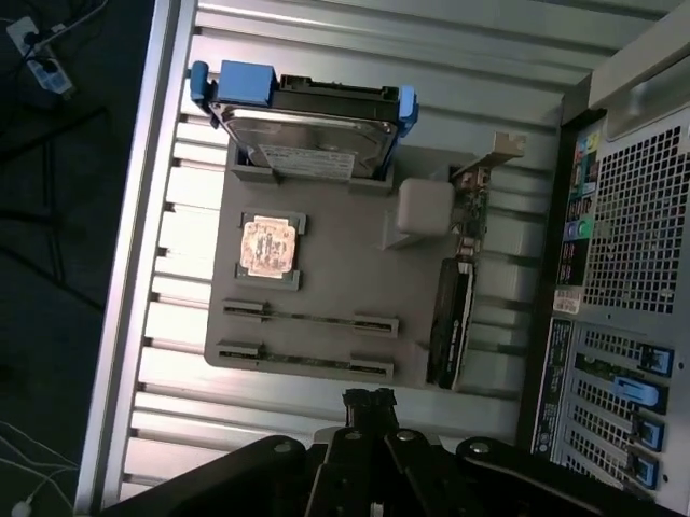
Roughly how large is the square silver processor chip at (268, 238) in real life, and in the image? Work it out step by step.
Real size ≈ 5.0 cm
Opposite edges: (264, 277), (271, 217)
Size in pixels = sqrt((271 - 264)^2 + (277 - 217)^2) = 60 px
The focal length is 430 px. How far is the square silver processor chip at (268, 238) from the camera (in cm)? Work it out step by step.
Distance from the camera = focal length * real size / size in pixels = 430 * 5.0 / 60 = 35.8 cm
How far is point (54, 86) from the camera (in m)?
1.19
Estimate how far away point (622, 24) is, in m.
0.38
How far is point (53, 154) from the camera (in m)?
1.18
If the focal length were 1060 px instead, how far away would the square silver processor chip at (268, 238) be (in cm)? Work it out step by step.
Distance from the camera = focal length * real size / size in pixels = 1060 * 5.0 / 60 = 88.3 cm
